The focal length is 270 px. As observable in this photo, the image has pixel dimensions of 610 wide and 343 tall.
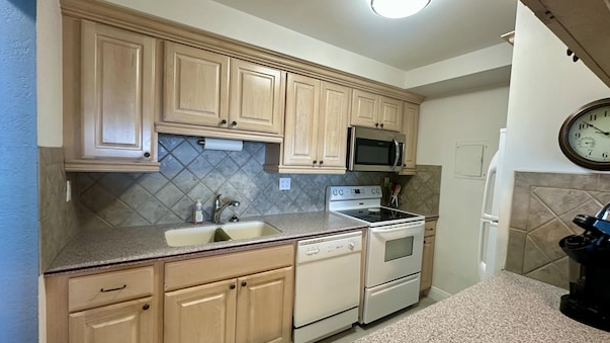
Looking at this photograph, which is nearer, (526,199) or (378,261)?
(526,199)

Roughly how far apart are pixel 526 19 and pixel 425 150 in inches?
72.9

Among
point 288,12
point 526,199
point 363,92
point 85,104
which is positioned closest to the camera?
point 526,199

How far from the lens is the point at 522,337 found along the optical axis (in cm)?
77

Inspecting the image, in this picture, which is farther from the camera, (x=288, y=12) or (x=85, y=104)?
(x=288, y=12)

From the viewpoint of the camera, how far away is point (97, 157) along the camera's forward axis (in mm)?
1539

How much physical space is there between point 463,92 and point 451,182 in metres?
0.93

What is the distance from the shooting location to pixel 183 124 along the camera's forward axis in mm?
1761

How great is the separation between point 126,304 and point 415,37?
8.33 feet

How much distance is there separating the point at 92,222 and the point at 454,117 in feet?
10.6

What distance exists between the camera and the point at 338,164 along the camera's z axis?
2476mm

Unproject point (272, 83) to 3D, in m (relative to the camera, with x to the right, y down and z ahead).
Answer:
(-0.25, -0.67, 2.07)

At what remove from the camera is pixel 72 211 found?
1639mm

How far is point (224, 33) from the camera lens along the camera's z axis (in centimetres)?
179

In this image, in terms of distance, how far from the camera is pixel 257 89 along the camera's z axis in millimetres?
2010

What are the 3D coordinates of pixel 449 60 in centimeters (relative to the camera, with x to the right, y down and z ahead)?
(130, -100, 239)

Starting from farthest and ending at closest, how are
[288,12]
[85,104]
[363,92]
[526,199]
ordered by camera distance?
[363,92] → [288,12] → [85,104] → [526,199]

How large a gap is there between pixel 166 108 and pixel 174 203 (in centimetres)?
73

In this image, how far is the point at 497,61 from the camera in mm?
2081

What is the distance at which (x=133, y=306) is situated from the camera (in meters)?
1.41

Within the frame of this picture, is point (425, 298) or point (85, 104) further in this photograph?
point (425, 298)

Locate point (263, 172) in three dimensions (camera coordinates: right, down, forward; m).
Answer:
(-0.37, 0.01, 2.41)

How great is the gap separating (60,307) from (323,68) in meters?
2.22
